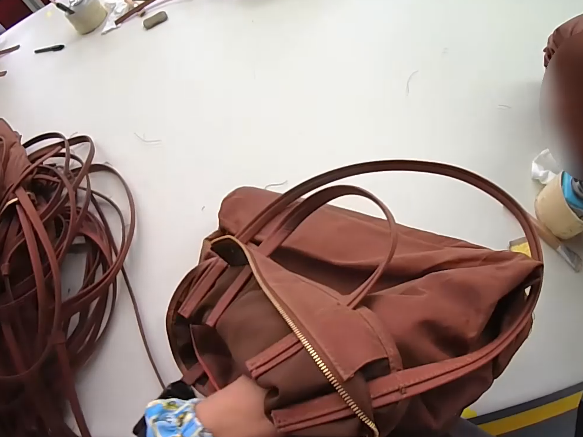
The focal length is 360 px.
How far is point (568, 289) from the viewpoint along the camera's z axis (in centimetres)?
41.7

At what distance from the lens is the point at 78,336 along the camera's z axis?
455 millimetres

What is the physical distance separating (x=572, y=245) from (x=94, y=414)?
30.85 inches

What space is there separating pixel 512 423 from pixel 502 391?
0.184ft

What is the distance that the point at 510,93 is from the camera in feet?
1.782

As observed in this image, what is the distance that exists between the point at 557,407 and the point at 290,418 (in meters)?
0.470

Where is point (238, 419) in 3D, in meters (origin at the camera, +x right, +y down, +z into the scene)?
(-0.035, 0.130, 0.207)

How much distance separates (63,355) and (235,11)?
0.724m

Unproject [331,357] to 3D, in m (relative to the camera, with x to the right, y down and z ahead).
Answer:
(0.023, 0.077, 0.190)

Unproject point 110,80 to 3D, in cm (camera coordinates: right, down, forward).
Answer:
(-39.1, -31.1, 67.7)

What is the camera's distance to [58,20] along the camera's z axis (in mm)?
798

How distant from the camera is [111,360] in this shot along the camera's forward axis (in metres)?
0.463

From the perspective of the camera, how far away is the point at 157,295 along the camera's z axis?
1.634 ft

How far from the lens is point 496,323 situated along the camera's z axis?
226 mm

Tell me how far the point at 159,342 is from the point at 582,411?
519mm

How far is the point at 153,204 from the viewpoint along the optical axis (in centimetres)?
55.4

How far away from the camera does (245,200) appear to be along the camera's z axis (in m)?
0.470

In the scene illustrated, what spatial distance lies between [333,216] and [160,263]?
0.897 ft
